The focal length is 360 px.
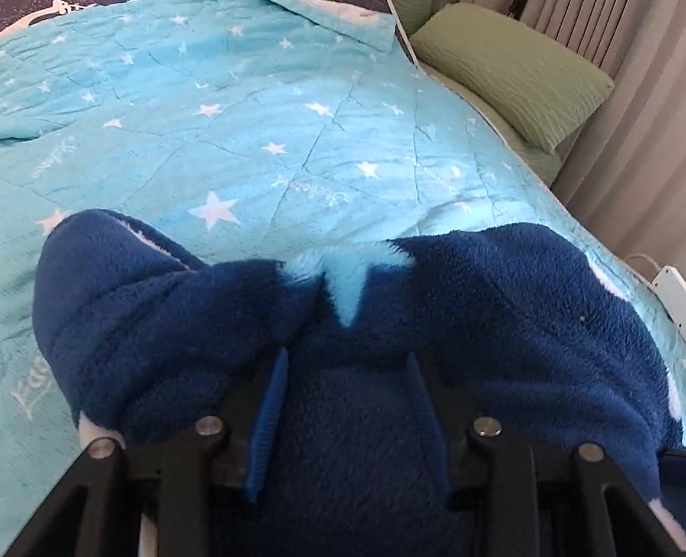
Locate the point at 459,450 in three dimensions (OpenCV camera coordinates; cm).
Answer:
(2.6, 3.9, 7.3)

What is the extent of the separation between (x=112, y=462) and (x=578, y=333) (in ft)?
0.482

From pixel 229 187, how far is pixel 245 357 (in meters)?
0.151

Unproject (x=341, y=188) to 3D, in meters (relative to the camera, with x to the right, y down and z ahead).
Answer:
(-0.001, -0.063, 0.251)

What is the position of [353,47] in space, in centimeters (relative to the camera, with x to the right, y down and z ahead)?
(2.0, -45.9, 62.2)

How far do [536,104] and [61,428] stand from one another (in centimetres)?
87.6

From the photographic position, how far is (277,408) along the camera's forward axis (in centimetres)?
9.3

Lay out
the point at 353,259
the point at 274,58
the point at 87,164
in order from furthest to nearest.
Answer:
the point at 274,58 → the point at 87,164 → the point at 353,259

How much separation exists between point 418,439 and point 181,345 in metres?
0.073

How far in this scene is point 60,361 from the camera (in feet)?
0.304

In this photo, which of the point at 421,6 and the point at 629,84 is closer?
the point at 629,84

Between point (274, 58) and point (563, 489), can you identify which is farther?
point (274, 58)

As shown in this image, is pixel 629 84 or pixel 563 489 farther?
pixel 629 84

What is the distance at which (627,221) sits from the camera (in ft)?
2.653

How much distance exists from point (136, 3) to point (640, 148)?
1.200 metres

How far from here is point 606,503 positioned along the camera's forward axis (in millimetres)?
49

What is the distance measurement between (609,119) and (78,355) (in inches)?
44.52

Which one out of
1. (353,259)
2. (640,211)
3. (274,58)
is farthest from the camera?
(640,211)

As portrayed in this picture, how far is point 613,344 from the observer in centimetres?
10.8

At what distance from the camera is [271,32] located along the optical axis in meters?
0.535

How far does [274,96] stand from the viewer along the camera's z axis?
33.1 cm

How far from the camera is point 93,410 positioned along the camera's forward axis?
0.280 ft

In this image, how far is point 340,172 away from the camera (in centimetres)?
26.6
